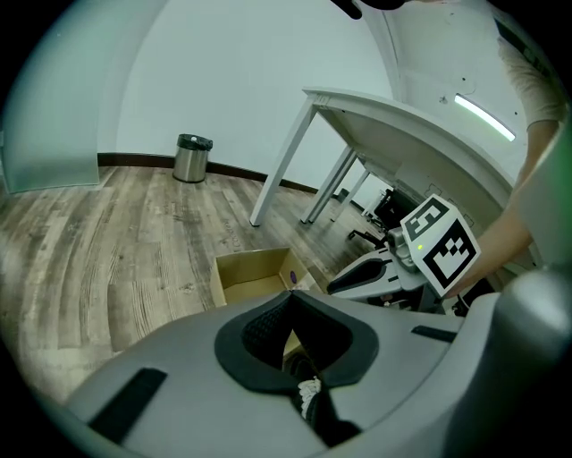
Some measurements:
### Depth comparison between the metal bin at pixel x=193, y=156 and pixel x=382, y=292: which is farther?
the metal bin at pixel x=193, y=156

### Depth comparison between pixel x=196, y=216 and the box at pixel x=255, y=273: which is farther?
pixel x=196, y=216

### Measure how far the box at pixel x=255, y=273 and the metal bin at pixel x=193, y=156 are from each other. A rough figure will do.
81 centimeters

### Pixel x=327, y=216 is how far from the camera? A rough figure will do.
165 centimeters

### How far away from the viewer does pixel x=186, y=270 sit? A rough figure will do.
39 centimeters

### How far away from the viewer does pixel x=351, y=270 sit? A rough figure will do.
19 centimeters

